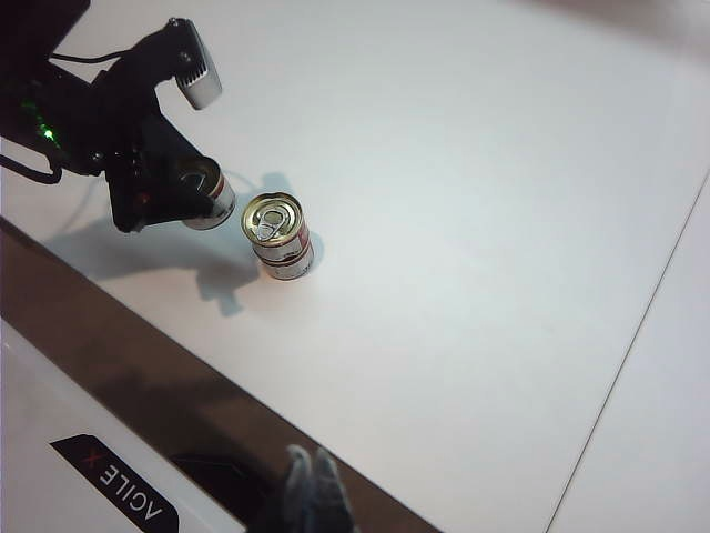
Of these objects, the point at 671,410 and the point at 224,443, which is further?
the point at 224,443

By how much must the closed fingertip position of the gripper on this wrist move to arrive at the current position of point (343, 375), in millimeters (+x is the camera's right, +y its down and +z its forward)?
(-7, 60, 347)

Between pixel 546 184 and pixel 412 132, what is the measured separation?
6.13 inches

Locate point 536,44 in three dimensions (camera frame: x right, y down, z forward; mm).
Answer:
(213, -268, 619)

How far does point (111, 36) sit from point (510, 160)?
0.55 metres

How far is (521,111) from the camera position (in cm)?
57.0

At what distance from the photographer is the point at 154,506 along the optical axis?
40.1cm

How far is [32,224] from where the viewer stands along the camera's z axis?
0.54 m

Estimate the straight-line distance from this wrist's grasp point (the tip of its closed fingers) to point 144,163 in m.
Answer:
0.31

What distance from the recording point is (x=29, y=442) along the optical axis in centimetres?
43.2

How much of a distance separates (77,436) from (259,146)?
338mm

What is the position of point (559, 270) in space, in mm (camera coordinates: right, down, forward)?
(187, 5, 477)

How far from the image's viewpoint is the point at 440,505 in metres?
0.39

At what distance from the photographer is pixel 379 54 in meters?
0.63

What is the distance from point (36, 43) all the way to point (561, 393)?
0.45 m

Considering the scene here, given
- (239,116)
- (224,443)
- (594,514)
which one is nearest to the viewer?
(594,514)

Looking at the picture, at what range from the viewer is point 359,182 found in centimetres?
54.0

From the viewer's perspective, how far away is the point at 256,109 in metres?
0.60

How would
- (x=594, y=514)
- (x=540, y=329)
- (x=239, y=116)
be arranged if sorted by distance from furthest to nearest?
(x=239, y=116) → (x=540, y=329) → (x=594, y=514)

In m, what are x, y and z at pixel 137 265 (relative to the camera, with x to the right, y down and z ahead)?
(-0.225, 0.001, 0.508)

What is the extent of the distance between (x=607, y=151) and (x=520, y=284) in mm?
189

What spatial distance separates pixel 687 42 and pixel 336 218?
47.8 cm

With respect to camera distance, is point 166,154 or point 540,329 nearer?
point 166,154

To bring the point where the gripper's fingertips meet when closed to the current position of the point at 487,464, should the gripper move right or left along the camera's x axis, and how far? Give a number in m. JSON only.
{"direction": "right", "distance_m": 0.109}

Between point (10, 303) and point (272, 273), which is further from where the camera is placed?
point (10, 303)

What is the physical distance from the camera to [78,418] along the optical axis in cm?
44.0

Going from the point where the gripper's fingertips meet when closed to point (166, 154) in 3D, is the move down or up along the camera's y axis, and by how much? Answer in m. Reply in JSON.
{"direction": "up", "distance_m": 0.121}
